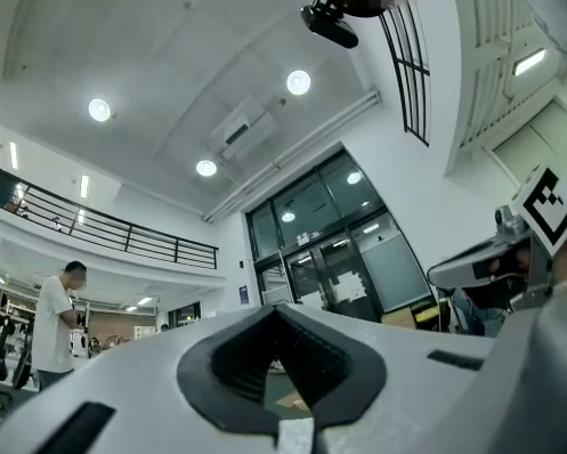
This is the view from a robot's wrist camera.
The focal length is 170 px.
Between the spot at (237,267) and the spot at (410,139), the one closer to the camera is the spot at (410,139).
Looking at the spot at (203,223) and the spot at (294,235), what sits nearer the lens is the spot at (294,235).
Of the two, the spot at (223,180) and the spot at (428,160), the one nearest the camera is the spot at (428,160).
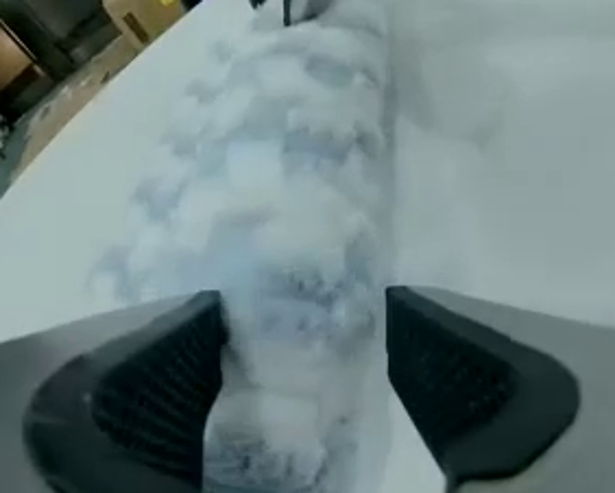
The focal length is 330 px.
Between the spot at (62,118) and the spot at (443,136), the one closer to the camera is the spot at (443,136).
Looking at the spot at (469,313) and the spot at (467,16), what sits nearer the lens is the spot at (469,313).
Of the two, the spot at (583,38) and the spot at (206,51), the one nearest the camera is the spot at (583,38).
